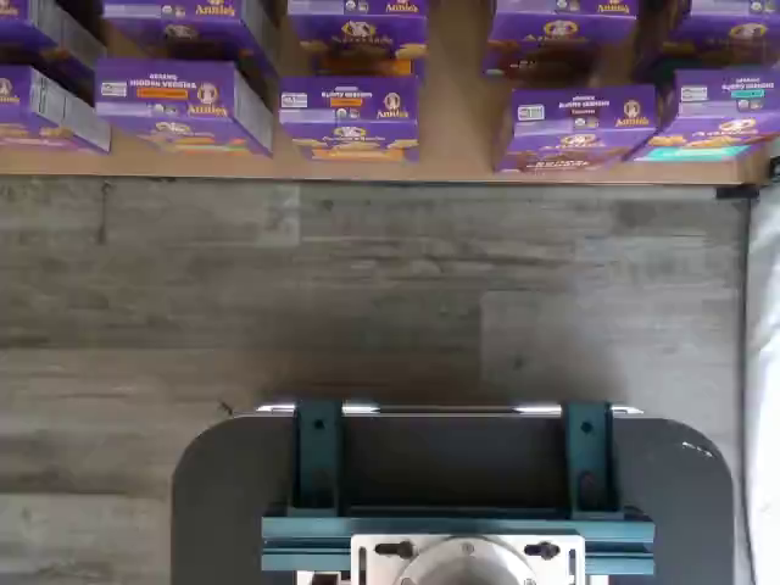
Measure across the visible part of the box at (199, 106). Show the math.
Actual size ≈ 19.7 cm
Edges: (96, 102), (268, 109)
Size in pixels = √((268 − 96)² + (109 − 102)²) = 172 px
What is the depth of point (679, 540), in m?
0.644
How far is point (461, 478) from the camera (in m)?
0.661
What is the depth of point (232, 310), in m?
0.994
